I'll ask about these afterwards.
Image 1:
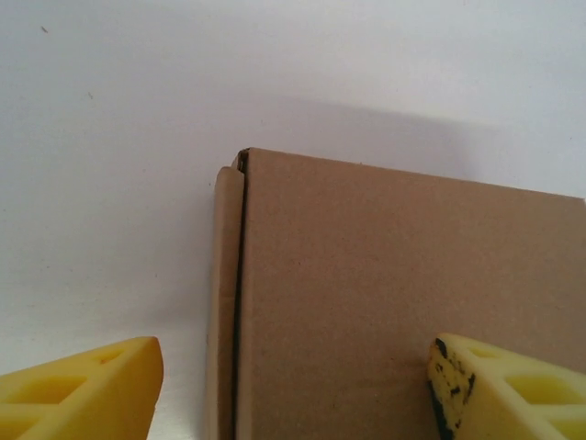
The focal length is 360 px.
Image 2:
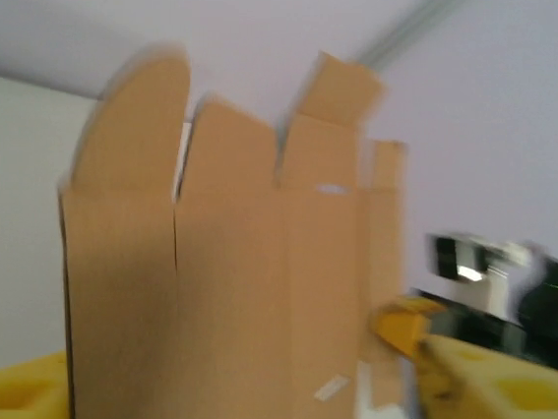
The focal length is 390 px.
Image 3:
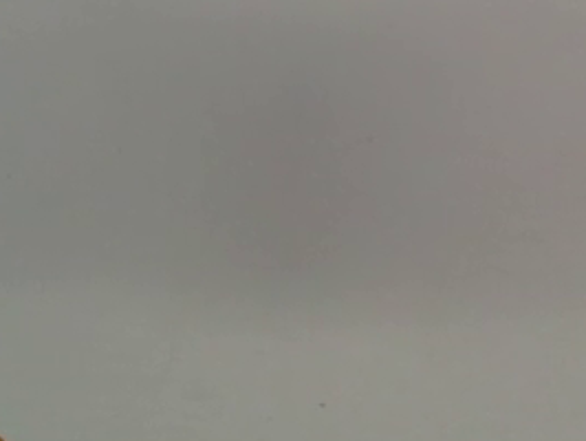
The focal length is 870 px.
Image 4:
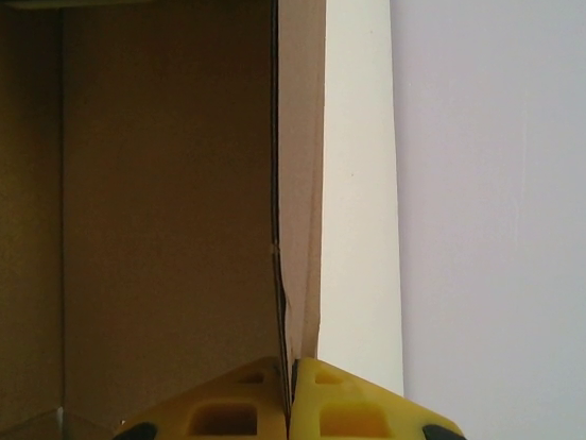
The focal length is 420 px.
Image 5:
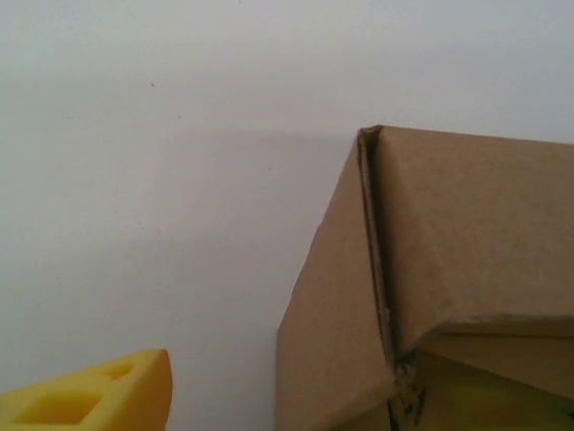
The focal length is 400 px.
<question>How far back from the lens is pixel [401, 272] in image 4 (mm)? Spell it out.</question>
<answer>four hundred sixty-eight millimetres</answer>
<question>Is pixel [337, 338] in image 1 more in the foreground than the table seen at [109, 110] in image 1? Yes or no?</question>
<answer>yes</answer>
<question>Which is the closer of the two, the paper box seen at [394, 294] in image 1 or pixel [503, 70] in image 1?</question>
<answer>the paper box seen at [394, 294] in image 1</answer>
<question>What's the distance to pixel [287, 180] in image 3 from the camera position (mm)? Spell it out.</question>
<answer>two hundred fifty-four millimetres</answer>
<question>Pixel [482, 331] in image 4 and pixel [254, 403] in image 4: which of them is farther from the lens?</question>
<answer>pixel [482, 331] in image 4</answer>
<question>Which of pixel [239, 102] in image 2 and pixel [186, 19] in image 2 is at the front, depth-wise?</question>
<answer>pixel [186, 19] in image 2</answer>
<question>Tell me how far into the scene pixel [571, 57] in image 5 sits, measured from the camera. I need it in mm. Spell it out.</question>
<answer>two hundred fifty-five millimetres</answer>
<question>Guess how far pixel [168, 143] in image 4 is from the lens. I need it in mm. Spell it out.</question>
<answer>one hundred thirty-eight millimetres</answer>
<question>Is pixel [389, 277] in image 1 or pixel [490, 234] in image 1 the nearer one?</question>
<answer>pixel [389, 277] in image 1</answer>
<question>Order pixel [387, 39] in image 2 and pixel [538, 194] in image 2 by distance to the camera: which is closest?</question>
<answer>pixel [538, 194] in image 2</answer>
